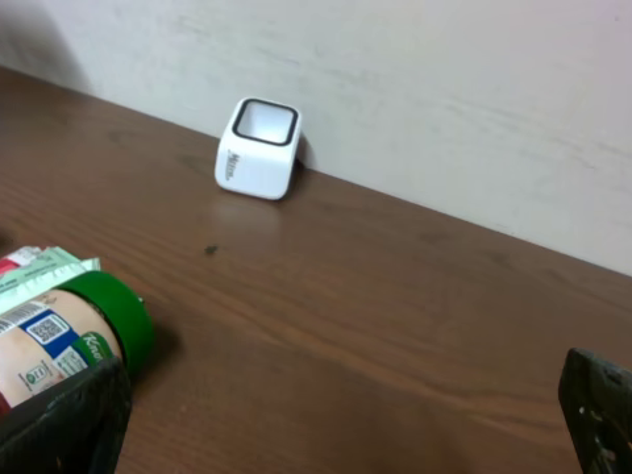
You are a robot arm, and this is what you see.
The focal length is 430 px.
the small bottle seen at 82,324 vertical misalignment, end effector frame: Down by 2.5 inches
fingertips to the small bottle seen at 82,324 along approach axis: 4.3 inches
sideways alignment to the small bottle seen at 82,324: Left by 5.3 inches
